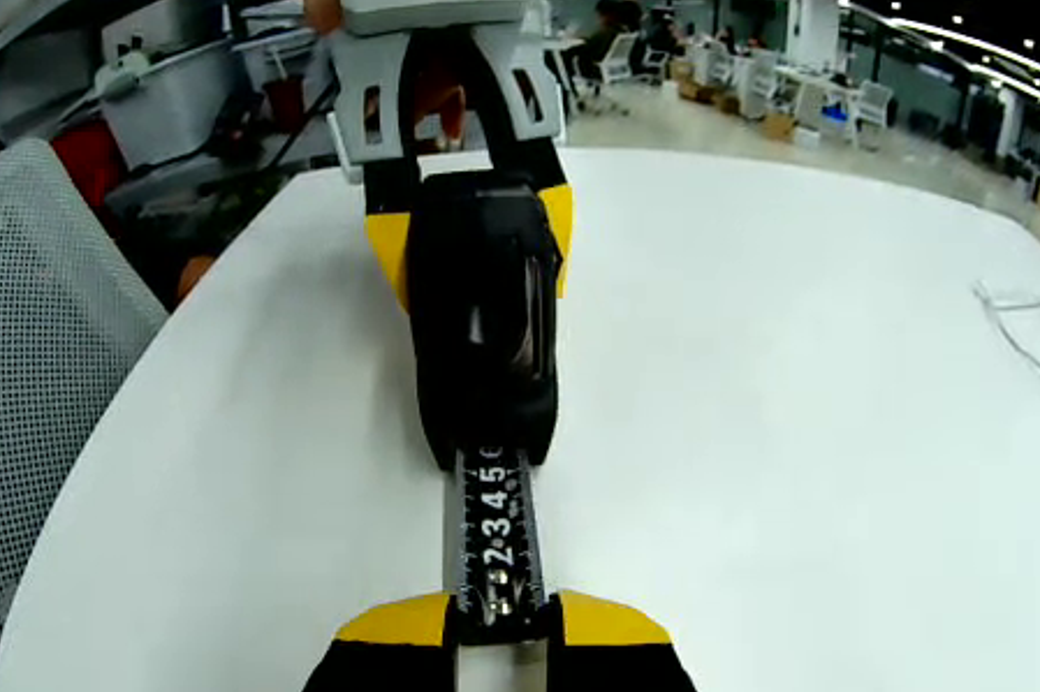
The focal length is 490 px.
Prompt: Before the grasp: does the numbered blade fit within a 4 centimeters grip aperture?
Response: yes

